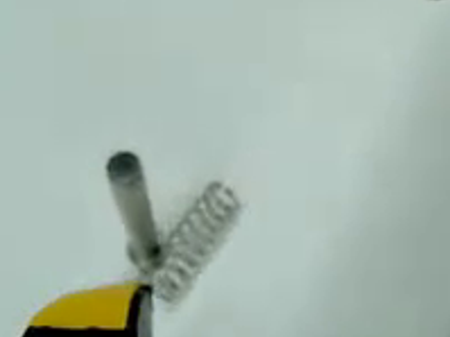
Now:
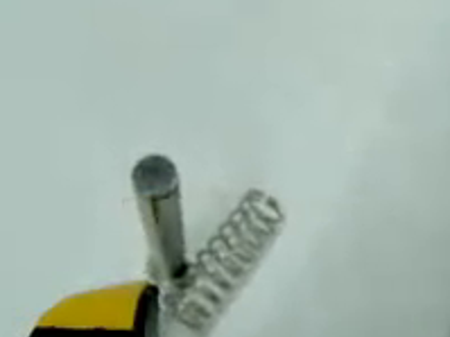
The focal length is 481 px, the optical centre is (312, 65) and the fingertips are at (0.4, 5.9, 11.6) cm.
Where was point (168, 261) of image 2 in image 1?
[143, 244]
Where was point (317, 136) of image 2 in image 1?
[274, 136]
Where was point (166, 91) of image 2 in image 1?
[139, 102]
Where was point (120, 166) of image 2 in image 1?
[96, 167]
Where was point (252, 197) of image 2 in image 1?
[213, 188]
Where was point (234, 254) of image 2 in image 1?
[198, 236]
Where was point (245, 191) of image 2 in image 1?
[207, 183]
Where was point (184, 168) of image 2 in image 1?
[149, 165]
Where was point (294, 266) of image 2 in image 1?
[259, 251]
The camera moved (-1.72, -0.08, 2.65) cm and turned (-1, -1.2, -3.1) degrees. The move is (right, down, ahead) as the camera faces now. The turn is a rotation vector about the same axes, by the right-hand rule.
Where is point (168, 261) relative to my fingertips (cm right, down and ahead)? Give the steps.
Same point in image 1: (143, 244)
Lens distortion: noticeable, but triangulation still works here
Corrected for the turn = (143, 244) rotated by (1, 1.2, 3.1) degrees = (146, 224)
Shift in y = 224 - 261 = -37 px
Pixels from centre = 224 - 65 = 159 px
Depth = (focal length · move down - pixels from centre · move ahead) / shift = (481 · (-0.08) - 159 · 2.65) / (-37) = (-38.48 - 421.35) / (-37) = -459.83 / (-37) = 12.4 cm
Right of the camera ≈ -4.1 cm
Down from the camera ≈ 5.6 cm
Offset = (right, down, depth) - fingertips = (-4.1, 5.6, 12.4) - (0.4, 5.9, 11.6) = (-4.5, -0.3, 0.8) cm
Is that point where the fingertips would close? maybe
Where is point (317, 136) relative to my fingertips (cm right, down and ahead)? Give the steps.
Same point in image 1: (274, 136)
Lens distortion: small
Corrected for the turn = (274, 136) rotated by (1, 1.2, 3.1) degrees = (281, 125)
Shift in x = 281 - 317 = -36 px
Pixels from centre = 281 - 312 = -31 px
Depth = (focal length · move right - pixels from centre · move ahead) / shift = (481 · (-1.72) - (-31) · 2.65) / (-36) = (-827.32 - (-82.15)) / (-36) = -745.17 / (-36) = 20.7 cm
Right of the camera = (x - centre x) · depth / focal length = (317 - 312) · 20.7 / 481 = 0.2 cm
Down from the camera = (y - centre y) · depth / focal length = (136 - 65) · 20.7 / 481 = 3.1 cm
Offset = (right, down, depth) - fingertips = (0.2, 3.1, 20.7) - (0.4, 5.9, 11.6) = (-0.2, -2.8, 9.1) cm
Is that point where the fingertips would close? no
